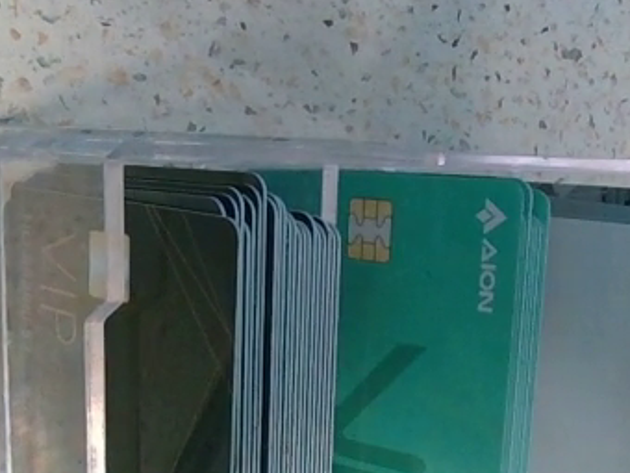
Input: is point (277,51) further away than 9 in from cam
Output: no
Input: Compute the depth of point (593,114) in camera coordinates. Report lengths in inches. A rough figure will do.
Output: 8
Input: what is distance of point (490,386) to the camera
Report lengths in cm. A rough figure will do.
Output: 12
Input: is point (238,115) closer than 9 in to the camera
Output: yes
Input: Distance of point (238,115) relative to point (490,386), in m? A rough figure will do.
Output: 0.08
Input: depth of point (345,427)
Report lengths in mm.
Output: 132
